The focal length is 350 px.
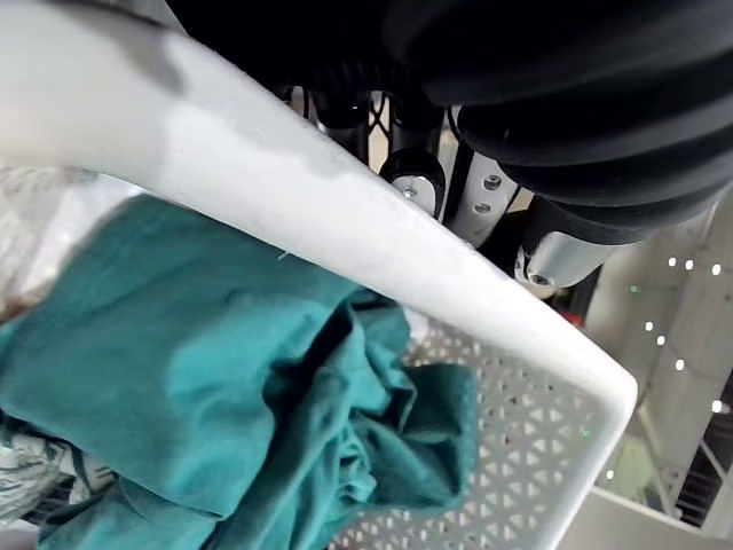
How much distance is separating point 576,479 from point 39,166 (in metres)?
0.20

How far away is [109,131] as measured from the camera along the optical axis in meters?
0.04

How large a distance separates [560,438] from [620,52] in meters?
0.16

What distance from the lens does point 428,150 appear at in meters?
0.09

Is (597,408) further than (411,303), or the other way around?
(597,408)

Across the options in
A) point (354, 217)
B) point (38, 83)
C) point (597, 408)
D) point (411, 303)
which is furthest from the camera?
point (597, 408)

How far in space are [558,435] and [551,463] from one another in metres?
0.01

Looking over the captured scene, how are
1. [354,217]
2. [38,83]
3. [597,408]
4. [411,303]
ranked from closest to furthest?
[38,83] < [354,217] < [411,303] < [597,408]

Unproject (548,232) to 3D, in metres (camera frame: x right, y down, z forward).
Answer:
(0.042, -0.013, 0.084)

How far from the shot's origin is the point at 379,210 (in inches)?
2.48

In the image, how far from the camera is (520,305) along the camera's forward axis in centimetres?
9.5

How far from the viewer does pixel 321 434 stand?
0.12 m

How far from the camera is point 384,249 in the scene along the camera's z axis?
0.07 m

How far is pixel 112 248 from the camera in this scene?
0.10m

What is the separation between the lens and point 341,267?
0.07 m

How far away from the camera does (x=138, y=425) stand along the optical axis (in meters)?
0.09

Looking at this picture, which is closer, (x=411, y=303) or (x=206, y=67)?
(x=206, y=67)

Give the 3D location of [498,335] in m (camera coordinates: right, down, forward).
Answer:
(0.035, 0.014, 0.098)

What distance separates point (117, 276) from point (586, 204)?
111 millimetres

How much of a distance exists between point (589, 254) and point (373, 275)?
2.08 inches

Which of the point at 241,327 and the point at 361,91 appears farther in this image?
the point at 241,327

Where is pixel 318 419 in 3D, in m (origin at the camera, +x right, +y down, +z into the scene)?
(-0.021, 0.049, 0.125)

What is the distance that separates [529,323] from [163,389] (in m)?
0.10
